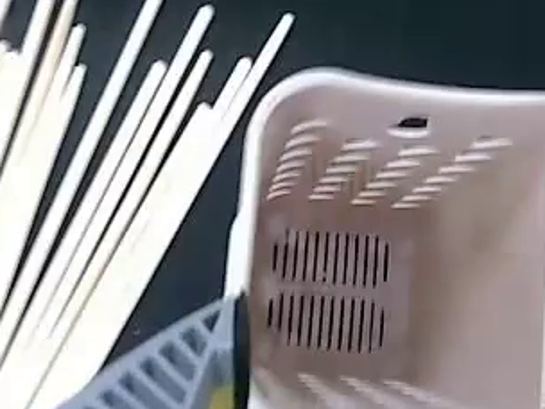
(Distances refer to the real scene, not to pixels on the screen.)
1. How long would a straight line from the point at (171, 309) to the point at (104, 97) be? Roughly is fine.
4 inches
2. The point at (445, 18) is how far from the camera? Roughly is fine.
14 inches
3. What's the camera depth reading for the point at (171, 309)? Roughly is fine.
13 inches
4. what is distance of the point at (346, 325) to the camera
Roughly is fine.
13 inches
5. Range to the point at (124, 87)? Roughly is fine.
13 inches
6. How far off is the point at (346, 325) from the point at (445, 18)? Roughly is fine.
6 inches
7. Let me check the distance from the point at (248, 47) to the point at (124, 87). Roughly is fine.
2 inches
